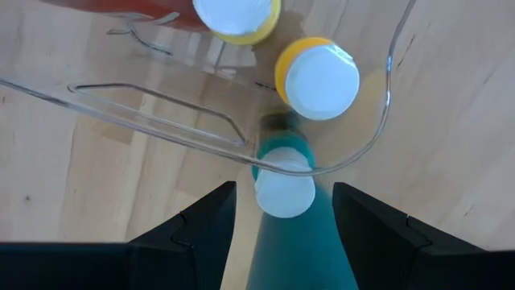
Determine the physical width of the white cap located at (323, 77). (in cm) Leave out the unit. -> 2.7
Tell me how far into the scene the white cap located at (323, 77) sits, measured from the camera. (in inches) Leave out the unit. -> 3.7
